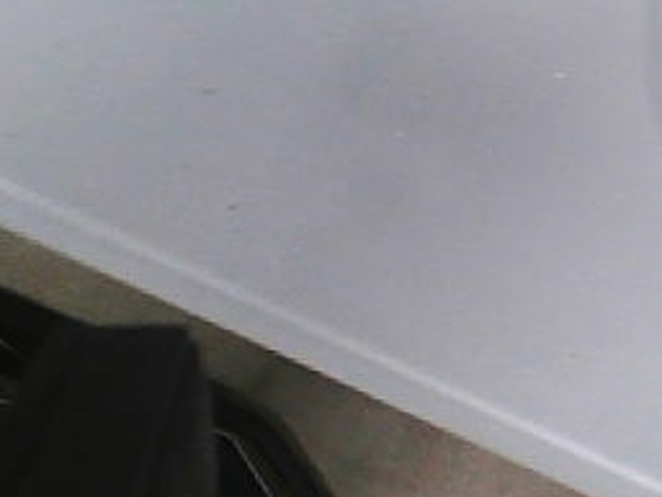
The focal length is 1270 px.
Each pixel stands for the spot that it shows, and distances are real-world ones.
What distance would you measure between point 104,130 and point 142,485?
0.24m

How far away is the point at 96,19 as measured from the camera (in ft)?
1.05

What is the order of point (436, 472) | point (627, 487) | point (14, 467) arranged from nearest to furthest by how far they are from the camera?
point (14, 467) → point (627, 487) → point (436, 472)

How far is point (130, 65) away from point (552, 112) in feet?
0.35

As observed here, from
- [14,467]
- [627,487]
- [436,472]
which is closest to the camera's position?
[14,467]

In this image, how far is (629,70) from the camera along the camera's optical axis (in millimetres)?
316

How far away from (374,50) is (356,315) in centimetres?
6.6

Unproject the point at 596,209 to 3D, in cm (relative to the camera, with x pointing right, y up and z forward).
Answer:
(6.6, 0.9, 31.5)

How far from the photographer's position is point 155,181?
12.52 inches

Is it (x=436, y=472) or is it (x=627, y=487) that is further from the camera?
(x=436, y=472)

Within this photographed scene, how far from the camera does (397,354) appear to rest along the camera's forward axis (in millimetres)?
315

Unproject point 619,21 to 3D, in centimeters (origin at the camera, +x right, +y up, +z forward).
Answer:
(7.4, 5.8, 31.7)

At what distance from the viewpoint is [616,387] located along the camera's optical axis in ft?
1.03

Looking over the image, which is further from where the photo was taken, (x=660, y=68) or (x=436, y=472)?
(x=436, y=472)

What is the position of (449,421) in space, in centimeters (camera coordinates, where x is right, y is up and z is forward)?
(2.9, -4.1, 31.5)

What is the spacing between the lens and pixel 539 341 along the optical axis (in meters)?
0.31

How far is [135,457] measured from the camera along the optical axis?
94 millimetres

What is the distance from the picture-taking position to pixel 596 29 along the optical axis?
0.32 metres

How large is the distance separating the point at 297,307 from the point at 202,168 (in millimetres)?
42

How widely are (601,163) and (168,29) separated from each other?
114mm

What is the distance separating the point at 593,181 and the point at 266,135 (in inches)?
3.26

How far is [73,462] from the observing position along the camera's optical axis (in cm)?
9.3
